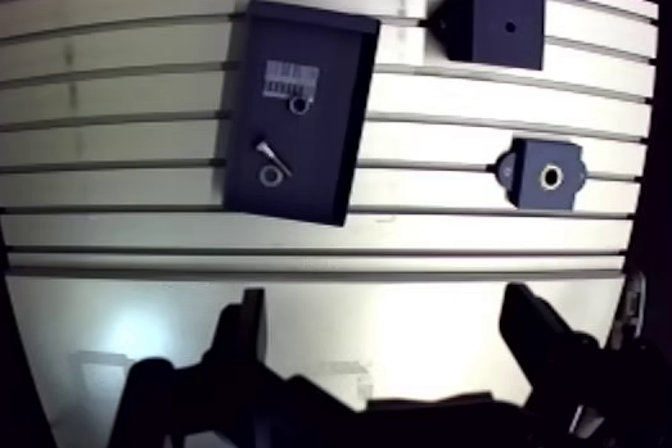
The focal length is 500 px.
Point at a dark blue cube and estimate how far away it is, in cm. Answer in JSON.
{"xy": [491, 28], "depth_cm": 38.8}
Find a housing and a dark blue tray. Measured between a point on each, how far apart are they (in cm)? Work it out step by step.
Housing: at (546, 176), depth ≈ 49.2 cm
Dark blue tray: at (329, 135), depth ≈ 48.8 cm
Gap across the image ≈ 24.5 cm
Depth gap = 49.2 - 48.8 = 0.4 cm
Straight-line distance = √(gap across the image² + depth gap²) = √(24.5² + 0.4²) = 24.5 cm
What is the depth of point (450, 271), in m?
0.55
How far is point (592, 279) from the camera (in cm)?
54.7
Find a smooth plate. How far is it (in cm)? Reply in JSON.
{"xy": [143, 330], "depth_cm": 56.3}
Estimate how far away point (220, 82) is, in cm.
47.4
